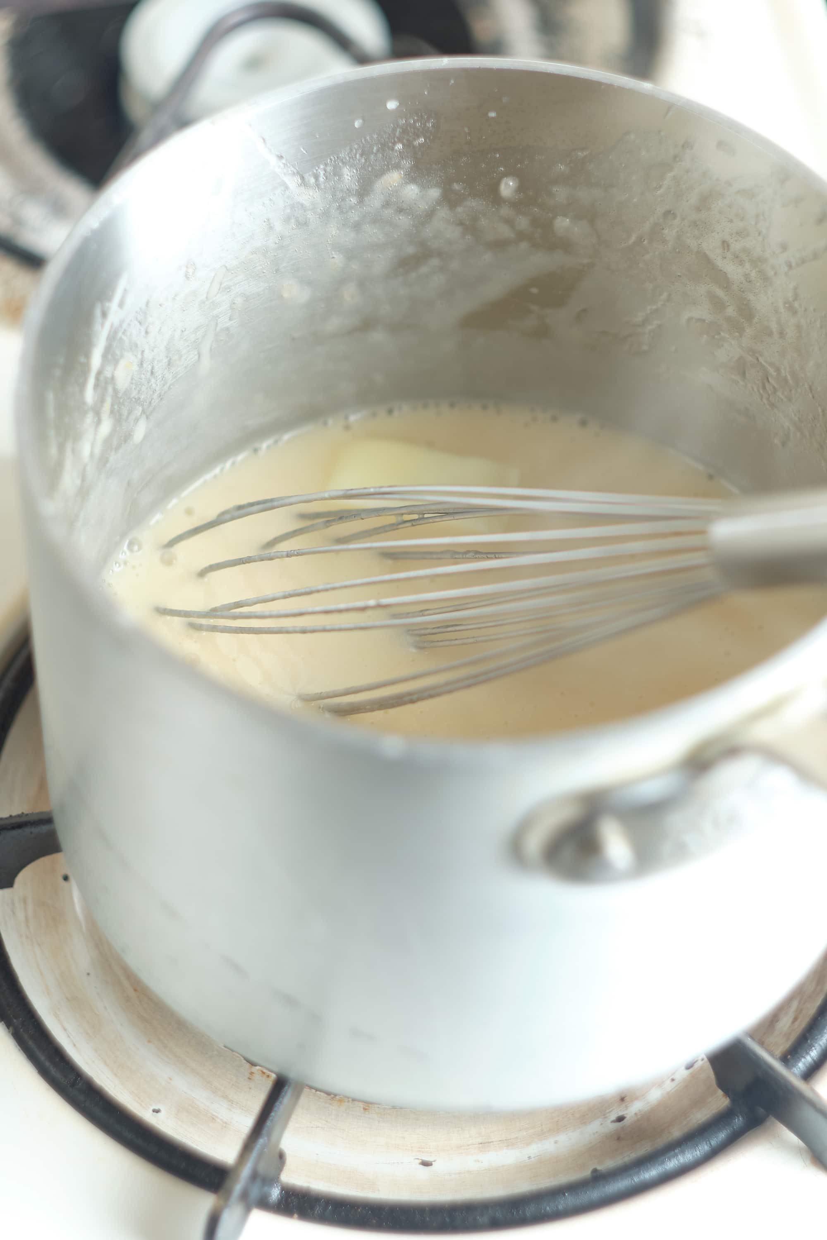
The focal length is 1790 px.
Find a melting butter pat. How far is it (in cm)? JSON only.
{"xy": [414, 468], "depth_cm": 35.0}
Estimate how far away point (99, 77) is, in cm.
36.4
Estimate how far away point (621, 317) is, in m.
0.334
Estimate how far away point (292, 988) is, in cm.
24.0
